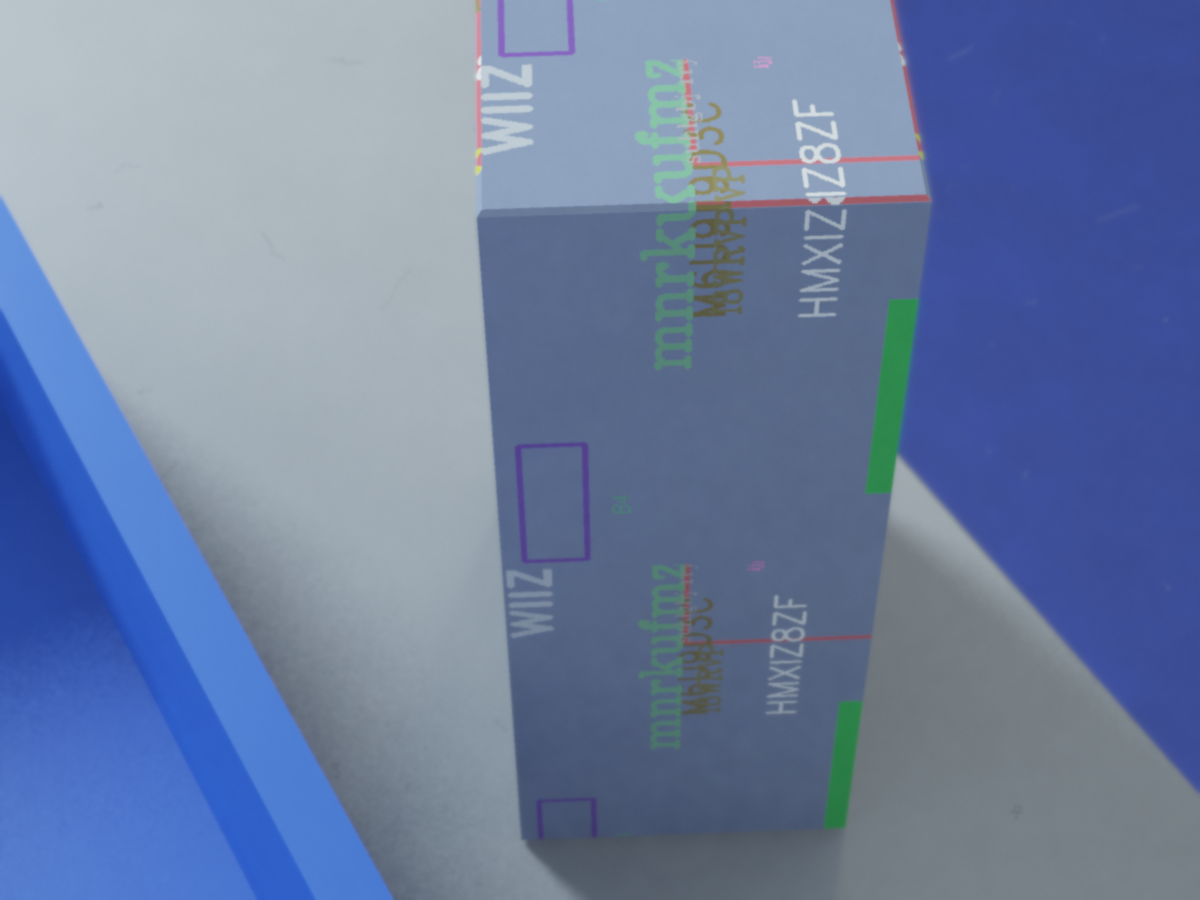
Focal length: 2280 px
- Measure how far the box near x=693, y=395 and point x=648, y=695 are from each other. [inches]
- I get 3.2 inches.
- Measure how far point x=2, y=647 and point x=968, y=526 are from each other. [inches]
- I get 39.8 inches.
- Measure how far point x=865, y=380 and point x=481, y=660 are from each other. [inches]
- I get 6.1 inches.
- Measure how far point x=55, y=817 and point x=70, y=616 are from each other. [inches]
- I get 1.9 inches.
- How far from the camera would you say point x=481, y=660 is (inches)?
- That's 18.8 inches.
